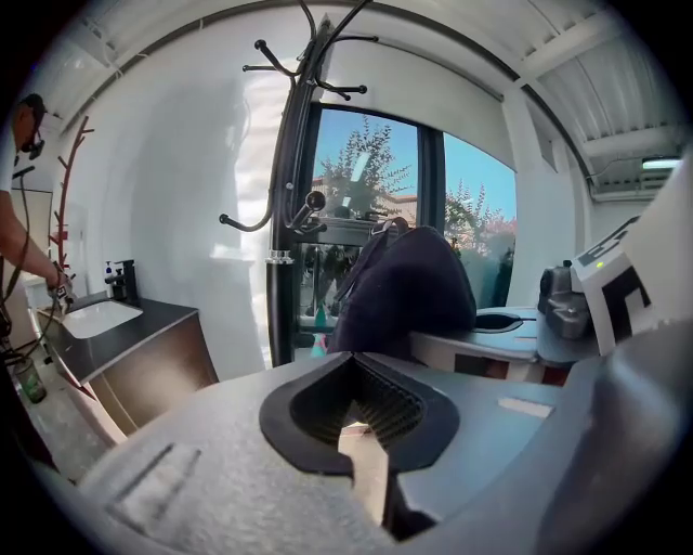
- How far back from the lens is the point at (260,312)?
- around 52 cm
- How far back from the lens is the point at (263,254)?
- around 49 cm
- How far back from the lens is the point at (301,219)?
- around 19 cm
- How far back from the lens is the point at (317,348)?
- around 70 cm
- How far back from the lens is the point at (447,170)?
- around 81 cm
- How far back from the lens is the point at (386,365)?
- around 8 cm
